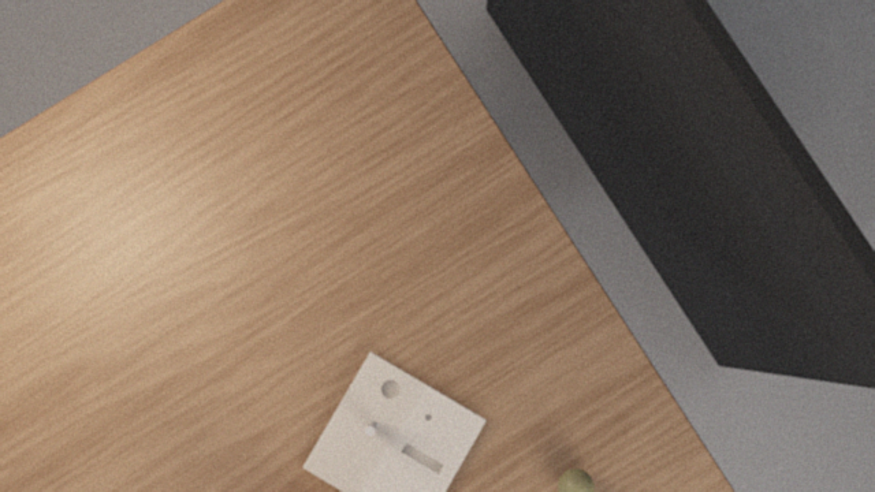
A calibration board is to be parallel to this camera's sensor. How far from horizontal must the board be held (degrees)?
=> 4
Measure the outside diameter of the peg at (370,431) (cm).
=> 1.0
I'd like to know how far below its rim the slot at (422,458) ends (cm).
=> 0.7
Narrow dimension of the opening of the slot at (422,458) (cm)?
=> 1.2
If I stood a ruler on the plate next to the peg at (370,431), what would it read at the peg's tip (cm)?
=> 6.1
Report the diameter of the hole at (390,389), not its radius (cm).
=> 2.1
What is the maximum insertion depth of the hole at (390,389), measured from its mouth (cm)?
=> 0.8
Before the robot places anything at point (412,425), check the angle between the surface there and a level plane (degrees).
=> 0
